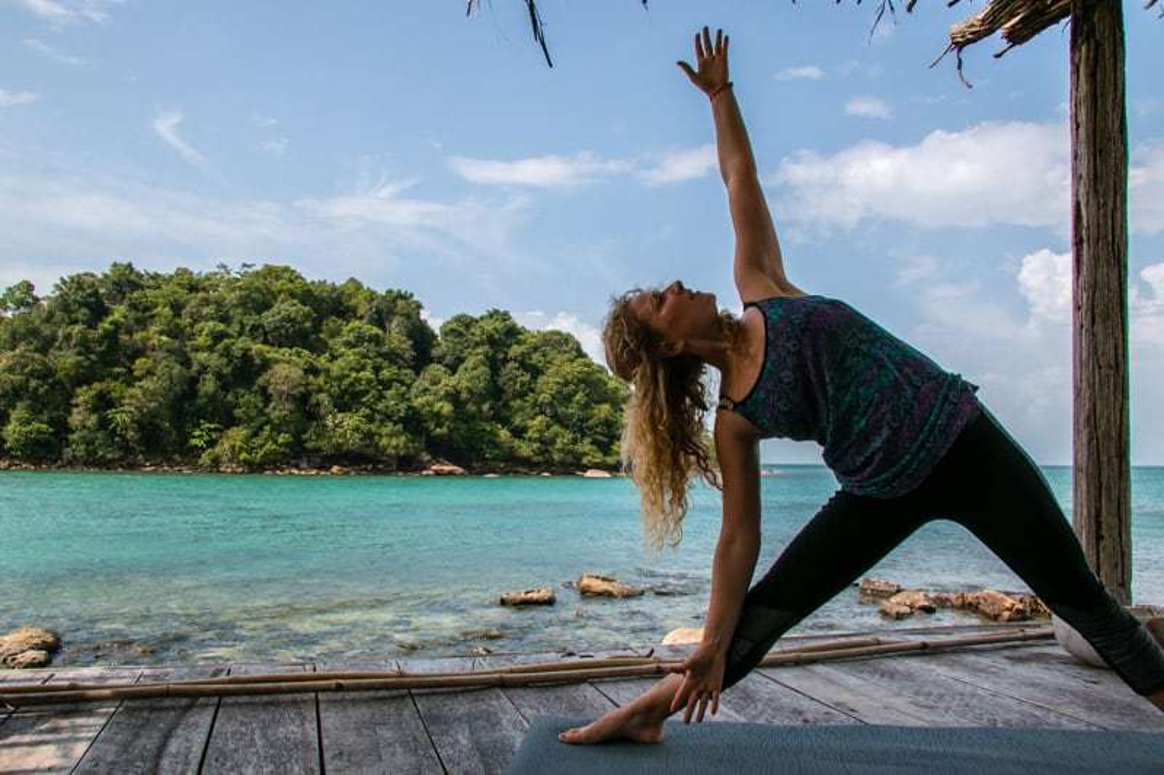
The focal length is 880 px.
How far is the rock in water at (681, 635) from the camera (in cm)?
590.8
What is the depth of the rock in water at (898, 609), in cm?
950.8
